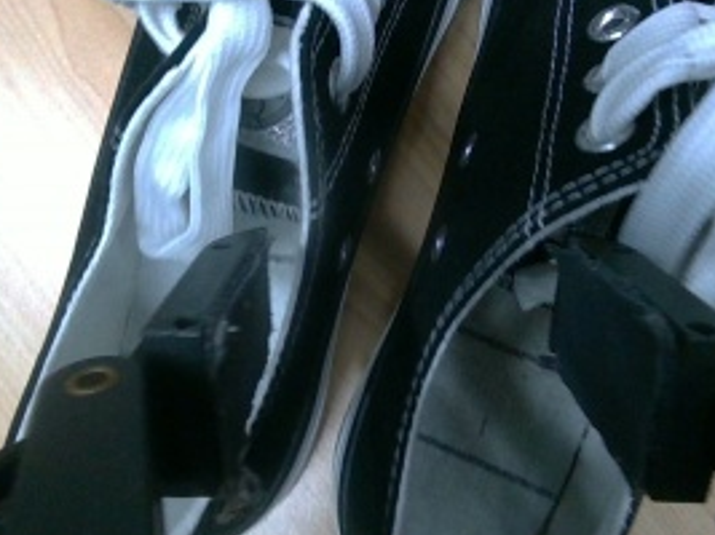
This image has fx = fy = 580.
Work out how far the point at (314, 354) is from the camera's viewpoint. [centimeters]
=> 12.8 cm
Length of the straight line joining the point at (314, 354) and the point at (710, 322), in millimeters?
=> 79 mm
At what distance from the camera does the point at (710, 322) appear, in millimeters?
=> 71 mm
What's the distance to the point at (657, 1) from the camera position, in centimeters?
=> 11.7 cm
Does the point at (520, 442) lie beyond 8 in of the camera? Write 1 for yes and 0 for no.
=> 0
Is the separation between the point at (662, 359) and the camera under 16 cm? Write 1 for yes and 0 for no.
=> 1
